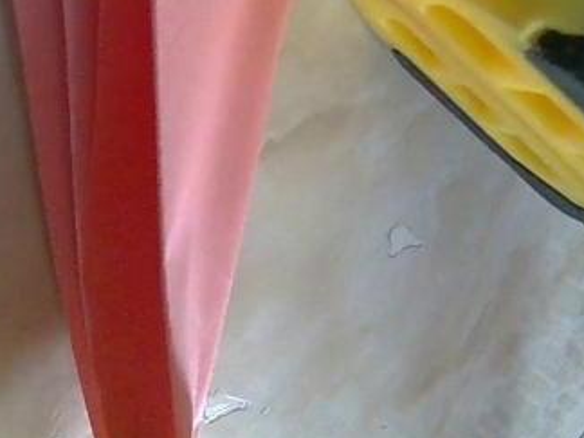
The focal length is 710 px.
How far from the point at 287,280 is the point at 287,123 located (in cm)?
2.9

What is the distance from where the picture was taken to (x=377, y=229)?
0.137 m

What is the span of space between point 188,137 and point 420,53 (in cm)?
3.8

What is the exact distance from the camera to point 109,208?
0.074m

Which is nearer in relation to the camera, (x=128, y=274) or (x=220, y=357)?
(x=128, y=274)

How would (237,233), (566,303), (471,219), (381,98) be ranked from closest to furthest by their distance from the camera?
(237,233), (381,98), (471,219), (566,303)

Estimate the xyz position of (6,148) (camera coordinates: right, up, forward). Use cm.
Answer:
(-2.8, 0.7, 6.6)

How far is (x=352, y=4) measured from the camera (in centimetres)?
10.3

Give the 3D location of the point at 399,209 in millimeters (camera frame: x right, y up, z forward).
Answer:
(20, 2, 142)

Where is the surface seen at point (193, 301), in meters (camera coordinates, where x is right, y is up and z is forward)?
(-0.013, -0.011, 0.090)

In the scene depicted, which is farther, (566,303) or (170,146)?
(566,303)

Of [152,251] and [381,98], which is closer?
[152,251]

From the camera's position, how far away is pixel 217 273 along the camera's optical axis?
0.093 meters

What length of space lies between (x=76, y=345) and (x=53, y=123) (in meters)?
0.028

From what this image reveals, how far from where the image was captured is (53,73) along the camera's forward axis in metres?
0.065

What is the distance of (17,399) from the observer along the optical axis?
0.079 metres

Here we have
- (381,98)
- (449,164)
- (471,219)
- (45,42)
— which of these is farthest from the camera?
(471,219)

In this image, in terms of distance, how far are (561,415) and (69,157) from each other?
0.380m

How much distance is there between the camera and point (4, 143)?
65 millimetres

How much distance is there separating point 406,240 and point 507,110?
62mm

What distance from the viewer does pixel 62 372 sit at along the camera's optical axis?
8.3 cm

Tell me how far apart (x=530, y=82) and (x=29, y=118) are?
48mm

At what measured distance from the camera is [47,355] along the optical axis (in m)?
0.080
